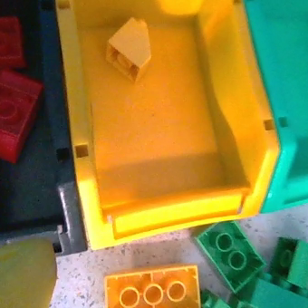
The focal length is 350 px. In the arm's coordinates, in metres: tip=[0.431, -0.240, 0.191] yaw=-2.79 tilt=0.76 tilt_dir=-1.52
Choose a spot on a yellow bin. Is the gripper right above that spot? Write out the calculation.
Yellow bin: pixel (166, 213)
Where the gripper would land: (129, 236)
Error right in the picture: about 0.022 m
Error up in the picture: about 0.014 m
Picture right, in the arm's axes = (cos(yaw), sin(yaw)) = (cos(-2.79), sin(-2.79)) = (-0.939, -0.344)
Picture up, in the arm's axes = (-sin(yaw), cos(yaw)) = (0.344, -0.939)
Move = error right * picture right + error up * picture up = 0.022 * (-0.939, -0.344) + 0.014 * (0.344, -0.939) = (-0.016, -0.021) m
Target = tip + move = (0.431, -0.240) + (-0.016, -0.021) = (0.415, -0.261) m
Distance to move = sqrt((-0.016)^2 + (-0.021)^2) = 0.026 m
Lined up (within 0.02 m)? 0.026 >= 0.02, so no
